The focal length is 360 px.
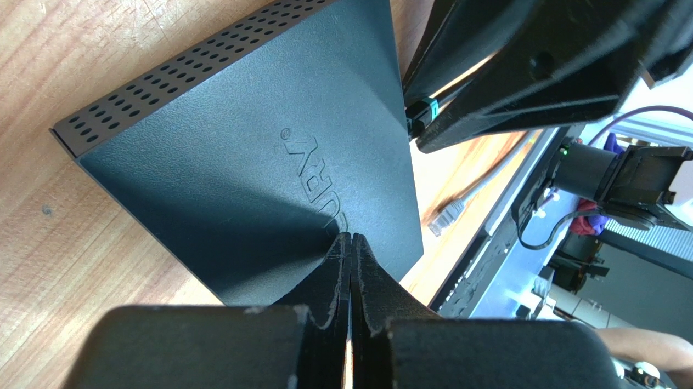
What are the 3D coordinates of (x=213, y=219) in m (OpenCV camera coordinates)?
(-0.037, 0.007, 0.100)

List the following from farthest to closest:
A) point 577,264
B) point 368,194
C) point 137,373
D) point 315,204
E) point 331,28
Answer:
1. point 577,264
2. point 368,194
3. point 315,204
4. point 331,28
5. point 137,373

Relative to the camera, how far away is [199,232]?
0.098 meters

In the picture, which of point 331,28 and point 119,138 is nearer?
point 119,138

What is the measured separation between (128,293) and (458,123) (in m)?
0.136

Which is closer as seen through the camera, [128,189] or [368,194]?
[128,189]

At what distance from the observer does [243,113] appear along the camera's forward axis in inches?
3.72

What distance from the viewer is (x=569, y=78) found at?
12.7cm

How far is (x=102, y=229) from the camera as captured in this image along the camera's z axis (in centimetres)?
10.4

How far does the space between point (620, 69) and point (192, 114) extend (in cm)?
12.8

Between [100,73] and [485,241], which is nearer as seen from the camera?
[100,73]

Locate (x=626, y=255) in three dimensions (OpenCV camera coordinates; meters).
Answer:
(3.431, 0.743, 4.255)

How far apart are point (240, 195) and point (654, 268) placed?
5.411 meters

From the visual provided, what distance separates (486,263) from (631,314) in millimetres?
4751

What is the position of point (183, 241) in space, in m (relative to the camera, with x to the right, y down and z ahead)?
(-0.044, 0.013, 0.096)

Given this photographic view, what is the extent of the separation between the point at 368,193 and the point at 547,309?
101.1 cm

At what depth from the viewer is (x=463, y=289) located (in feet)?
1.319

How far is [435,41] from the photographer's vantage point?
14.2 centimetres

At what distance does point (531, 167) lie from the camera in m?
0.409

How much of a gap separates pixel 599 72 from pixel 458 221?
0.672 ft

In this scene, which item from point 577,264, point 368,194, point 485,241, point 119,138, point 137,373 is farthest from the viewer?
point 577,264

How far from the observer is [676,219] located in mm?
348

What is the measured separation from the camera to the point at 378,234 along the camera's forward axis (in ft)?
0.555
